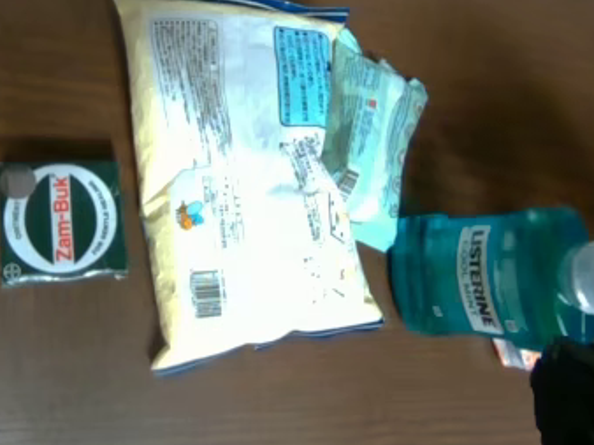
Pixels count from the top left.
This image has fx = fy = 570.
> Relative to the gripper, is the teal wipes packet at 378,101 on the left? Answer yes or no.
no
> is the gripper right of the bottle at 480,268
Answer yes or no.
no
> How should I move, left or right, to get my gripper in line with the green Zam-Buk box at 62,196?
left
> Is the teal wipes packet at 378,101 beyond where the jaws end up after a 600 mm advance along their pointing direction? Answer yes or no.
no
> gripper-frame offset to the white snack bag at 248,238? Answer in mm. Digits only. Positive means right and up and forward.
-4, -96, 188
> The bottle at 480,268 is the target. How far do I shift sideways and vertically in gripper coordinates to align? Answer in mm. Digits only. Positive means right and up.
119, -107
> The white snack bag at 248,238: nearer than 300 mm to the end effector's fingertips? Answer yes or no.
yes
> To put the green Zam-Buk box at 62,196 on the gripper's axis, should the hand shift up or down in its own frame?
down
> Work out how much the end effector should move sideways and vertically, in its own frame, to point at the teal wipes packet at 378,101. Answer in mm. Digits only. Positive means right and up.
77, -48
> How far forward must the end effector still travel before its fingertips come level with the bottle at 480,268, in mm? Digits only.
177
